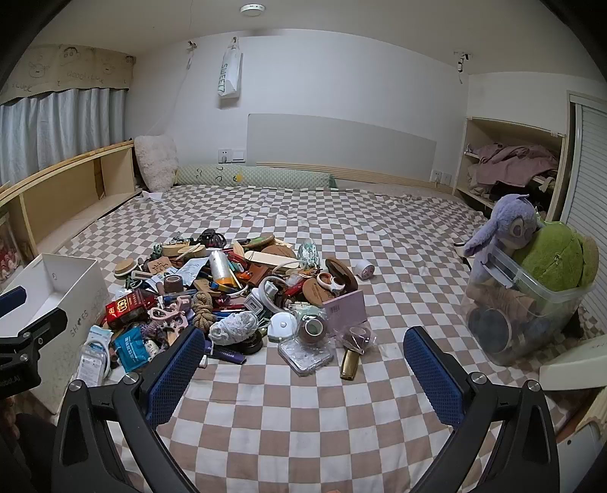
**What's the distance to the point at (x=146, y=265) from the camera position, in centimetres? Answer in a sentence.**
The depth is 51.6 centimeters.

**distance camera the point at (x=369, y=330)
[centimetres] Tell me briefly.**
38.8 centimeters from the camera.

**Depth of the point at (x=371, y=328) from the viewer, in centimetres? Tell me briefly.**
43.0 centimeters.

**need distance the point at (x=121, y=317) to the point at (x=383, y=123)
[centimetres] Answer in a sentence.**
It comes to 146.4 centimeters.

